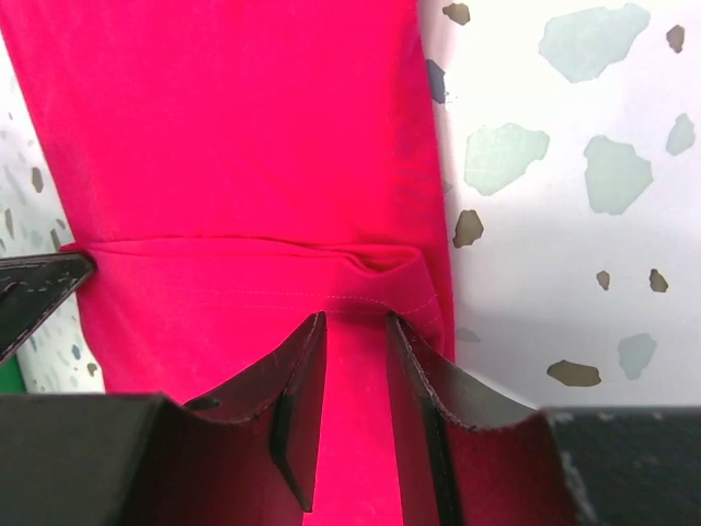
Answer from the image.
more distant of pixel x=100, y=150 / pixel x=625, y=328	Pixel x=100, y=150
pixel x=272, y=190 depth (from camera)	0.160 meters
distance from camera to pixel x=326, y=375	0.167 meters
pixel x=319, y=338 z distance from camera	0.119 meters
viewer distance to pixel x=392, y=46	0.119 meters
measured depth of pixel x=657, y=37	0.093 meters
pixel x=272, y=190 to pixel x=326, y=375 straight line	0.074 meters
